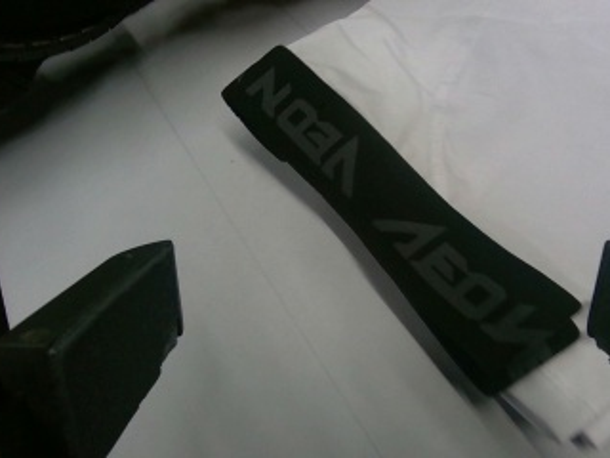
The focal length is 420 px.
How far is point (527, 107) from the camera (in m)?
0.179
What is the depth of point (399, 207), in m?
0.153
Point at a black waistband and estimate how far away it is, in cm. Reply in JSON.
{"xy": [399, 218], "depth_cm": 15.1}
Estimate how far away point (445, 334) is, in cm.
13.7
